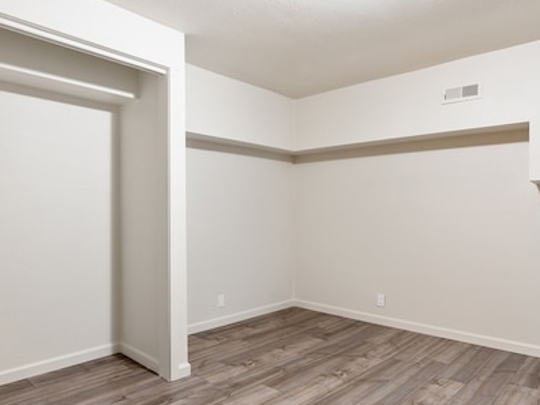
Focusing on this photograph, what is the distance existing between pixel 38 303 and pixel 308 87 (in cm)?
337

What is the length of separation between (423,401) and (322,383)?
0.66 meters

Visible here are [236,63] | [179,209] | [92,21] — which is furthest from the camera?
[236,63]

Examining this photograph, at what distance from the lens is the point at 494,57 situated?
3.53 m

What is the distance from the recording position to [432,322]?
4089 mm

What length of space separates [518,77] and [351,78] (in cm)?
145

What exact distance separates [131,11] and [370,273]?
345 cm

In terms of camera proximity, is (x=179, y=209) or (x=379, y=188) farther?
(x=379, y=188)

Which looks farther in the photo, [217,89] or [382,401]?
[217,89]

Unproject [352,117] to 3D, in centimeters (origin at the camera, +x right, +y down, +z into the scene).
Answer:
(87, -90, 438)

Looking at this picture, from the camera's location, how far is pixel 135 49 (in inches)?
108

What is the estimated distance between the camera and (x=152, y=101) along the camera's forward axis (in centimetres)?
309

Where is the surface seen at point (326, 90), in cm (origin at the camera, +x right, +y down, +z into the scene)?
(62, -126, 461)

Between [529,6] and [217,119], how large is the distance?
2.56 meters

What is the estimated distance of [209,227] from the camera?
421 cm

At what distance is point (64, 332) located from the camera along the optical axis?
3.06 meters

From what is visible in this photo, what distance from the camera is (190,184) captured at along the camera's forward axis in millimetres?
4050

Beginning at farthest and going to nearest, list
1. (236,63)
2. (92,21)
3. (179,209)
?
(236,63), (179,209), (92,21)

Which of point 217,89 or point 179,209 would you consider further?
point 217,89

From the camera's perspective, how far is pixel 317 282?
4997 mm

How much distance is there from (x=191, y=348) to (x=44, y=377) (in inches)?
46.9

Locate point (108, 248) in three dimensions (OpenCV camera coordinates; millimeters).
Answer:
(-1393, 398, 3359)

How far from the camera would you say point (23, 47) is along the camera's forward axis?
8.69 feet
